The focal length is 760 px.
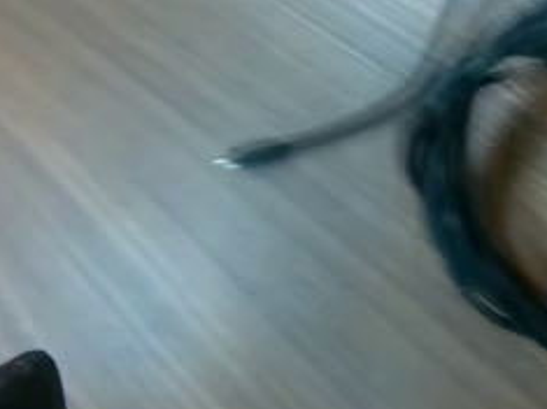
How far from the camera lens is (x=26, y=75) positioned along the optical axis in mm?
396

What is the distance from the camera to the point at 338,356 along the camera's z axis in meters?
0.288

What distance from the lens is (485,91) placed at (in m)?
0.251

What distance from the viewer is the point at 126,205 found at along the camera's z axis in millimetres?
354

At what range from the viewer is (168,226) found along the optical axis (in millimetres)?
339

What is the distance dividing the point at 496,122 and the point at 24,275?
25.1 cm

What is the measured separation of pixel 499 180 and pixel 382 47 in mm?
67

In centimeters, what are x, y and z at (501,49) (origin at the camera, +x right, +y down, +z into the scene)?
(7.5, -5.1, 23.8)

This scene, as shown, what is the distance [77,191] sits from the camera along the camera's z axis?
0.373m

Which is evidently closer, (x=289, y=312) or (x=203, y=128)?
(x=289, y=312)

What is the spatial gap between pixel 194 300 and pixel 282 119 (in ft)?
0.282

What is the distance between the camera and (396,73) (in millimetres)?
272

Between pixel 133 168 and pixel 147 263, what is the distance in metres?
0.043

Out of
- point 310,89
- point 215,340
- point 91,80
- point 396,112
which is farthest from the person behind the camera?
point 91,80

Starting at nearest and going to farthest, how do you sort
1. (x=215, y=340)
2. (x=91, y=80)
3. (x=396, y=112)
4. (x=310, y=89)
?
(x=396, y=112) → (x=310, y=89) → (x=215, y=340) → (x=91, y=80)

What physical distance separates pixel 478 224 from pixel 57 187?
216 millimetres

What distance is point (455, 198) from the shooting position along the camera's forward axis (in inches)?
9.87

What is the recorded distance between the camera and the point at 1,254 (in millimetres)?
407

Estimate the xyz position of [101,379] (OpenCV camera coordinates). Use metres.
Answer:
(-0.074, 0.077, 0.364)

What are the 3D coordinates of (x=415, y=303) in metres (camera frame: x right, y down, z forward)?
(0.051, 0.035, 0.269)

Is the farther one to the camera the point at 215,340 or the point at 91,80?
the point at 91,80

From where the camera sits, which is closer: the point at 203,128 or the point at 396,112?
the point at 396,112

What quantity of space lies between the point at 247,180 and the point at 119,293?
0.087 m
